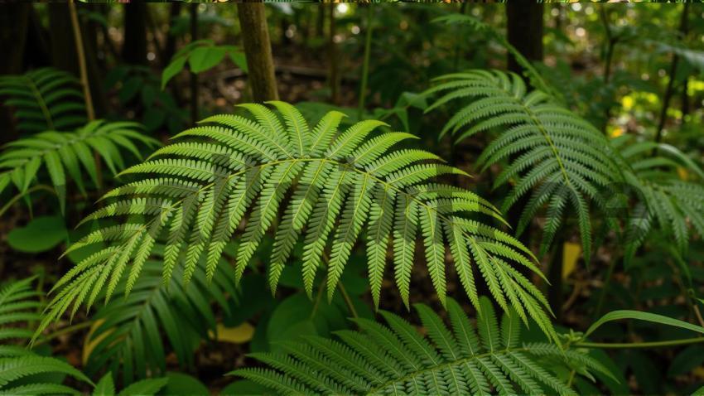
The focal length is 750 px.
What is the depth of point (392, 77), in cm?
140.7
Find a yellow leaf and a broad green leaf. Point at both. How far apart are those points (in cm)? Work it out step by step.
Yellow leaf: at (235, 333), depth ≈ 140.5 cm
Broad green leaf: at (38, 234), depth ≈ 123.6 cm
Gap across the image ≈ 35.7 cm
Depth gap = 140.5 − 123.6 = 16.9 cm
Total distance = √(gap across the image² + depth gap²) = √(35.7² + 16.9²) = 39.5 cm
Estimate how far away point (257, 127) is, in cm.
86.4
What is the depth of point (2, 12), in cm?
147.0
